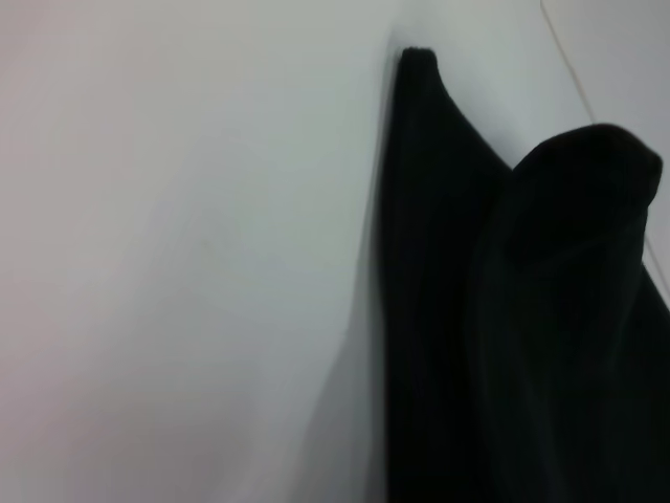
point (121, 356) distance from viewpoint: 5.2 in
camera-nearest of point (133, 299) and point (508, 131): point (133, 299)
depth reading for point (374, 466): 7.7 in
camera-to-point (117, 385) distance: 5.1 in
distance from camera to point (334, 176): 7.6 in
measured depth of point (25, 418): 4.5 in
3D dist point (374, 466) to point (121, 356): 3.7 in
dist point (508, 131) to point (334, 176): 5.5 in
